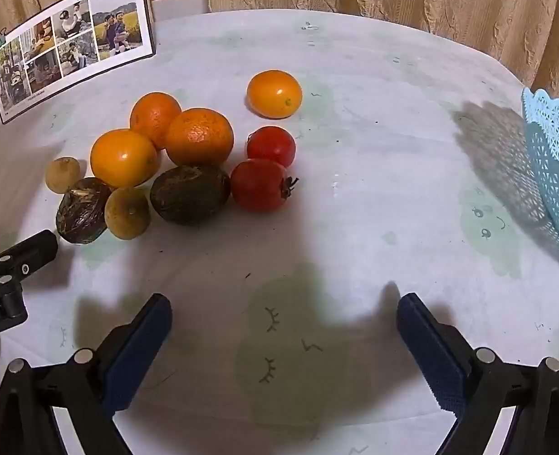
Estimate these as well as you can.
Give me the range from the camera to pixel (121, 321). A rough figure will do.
around 11 centimeters
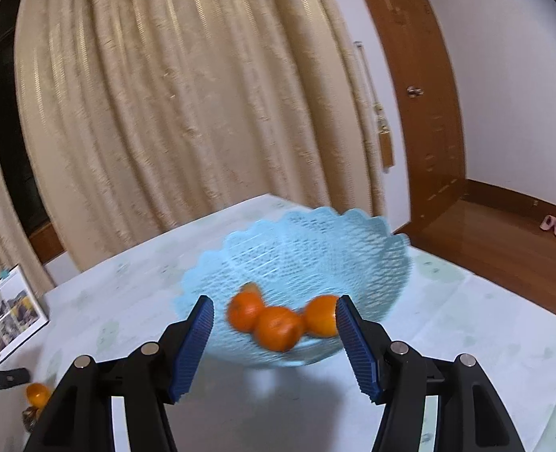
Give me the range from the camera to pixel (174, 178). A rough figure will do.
around 73 centimeters
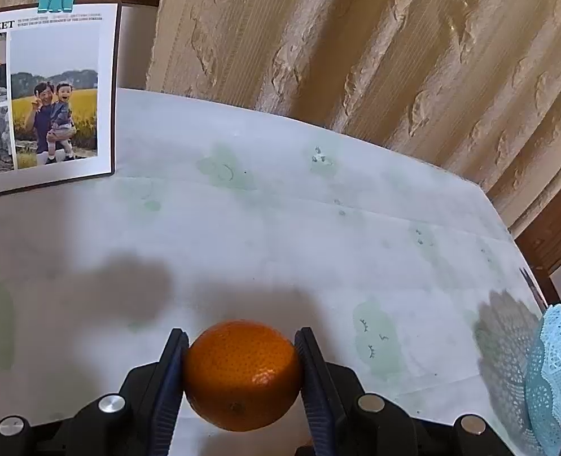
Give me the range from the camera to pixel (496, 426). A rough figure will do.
around 24 centimeters
